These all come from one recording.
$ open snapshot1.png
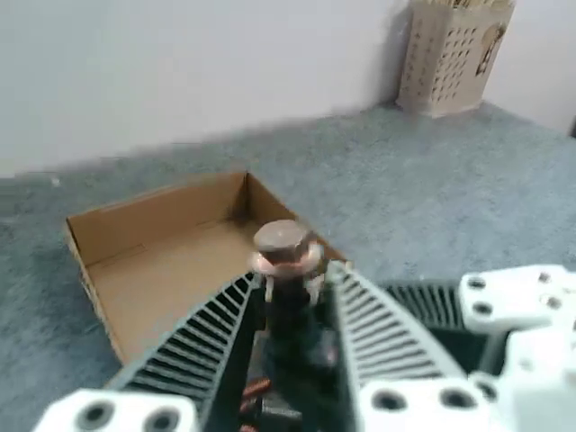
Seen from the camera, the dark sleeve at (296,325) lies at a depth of 12.5 centimeters.
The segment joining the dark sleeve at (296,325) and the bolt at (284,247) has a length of 2.6 centimeters.
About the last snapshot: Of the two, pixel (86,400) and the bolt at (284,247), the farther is the bolt at (284,247).
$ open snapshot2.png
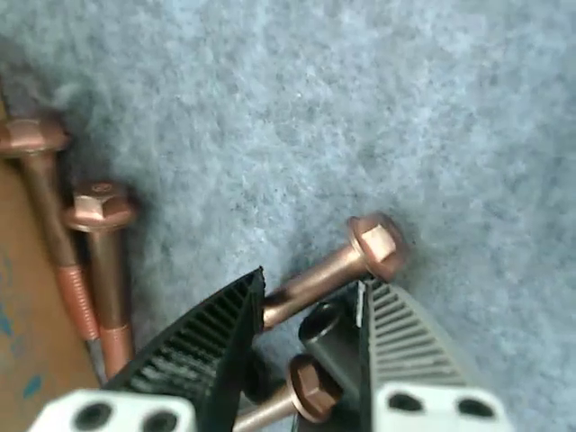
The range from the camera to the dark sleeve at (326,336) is 11.2 centimeters.
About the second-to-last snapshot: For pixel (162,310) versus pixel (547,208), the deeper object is pixel (547,208).
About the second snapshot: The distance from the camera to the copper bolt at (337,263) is 11.5 centimeters.
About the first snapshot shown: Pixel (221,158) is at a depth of 48.9 centimeters.
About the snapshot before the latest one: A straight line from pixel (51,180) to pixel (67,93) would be 9.2 centimeters long.
